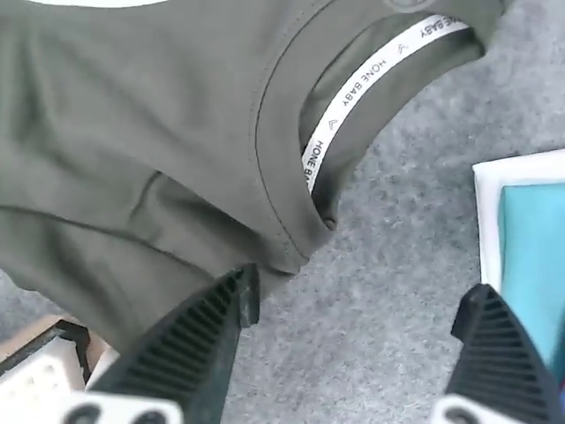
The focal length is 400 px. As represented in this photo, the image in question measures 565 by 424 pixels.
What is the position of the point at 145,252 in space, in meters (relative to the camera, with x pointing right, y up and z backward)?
(-0.060, -0.020, -0.181)

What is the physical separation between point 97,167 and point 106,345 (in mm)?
92

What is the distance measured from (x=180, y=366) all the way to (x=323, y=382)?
0.156 m

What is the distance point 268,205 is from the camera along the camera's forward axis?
7.34 inches

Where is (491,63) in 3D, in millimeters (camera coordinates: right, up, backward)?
(99, 68, -188)

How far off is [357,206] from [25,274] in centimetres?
15.7

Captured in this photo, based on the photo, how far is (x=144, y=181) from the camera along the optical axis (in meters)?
0.174

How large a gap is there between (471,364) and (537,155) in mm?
149

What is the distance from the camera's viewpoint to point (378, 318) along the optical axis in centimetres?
21.7

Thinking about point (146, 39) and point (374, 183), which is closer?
point (146, 39)

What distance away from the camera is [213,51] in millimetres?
172

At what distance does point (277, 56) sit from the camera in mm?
175

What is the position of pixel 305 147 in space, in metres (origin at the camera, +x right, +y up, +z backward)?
(0.013, 0.028, -0.187)

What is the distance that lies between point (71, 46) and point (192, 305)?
0.127 metres

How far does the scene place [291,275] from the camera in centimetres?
20.3

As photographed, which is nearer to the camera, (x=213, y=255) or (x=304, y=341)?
(x=213, y=255)

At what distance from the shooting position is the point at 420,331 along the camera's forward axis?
0.730ft

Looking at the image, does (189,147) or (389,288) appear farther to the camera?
(389,288)

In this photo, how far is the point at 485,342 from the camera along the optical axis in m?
0.094

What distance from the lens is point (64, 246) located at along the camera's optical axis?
7.15 inches

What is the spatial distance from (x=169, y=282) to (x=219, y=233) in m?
0.032
